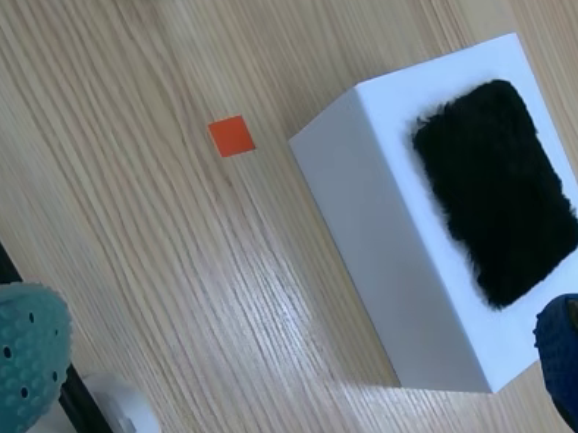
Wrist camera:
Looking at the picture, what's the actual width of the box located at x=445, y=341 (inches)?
5.0 inches
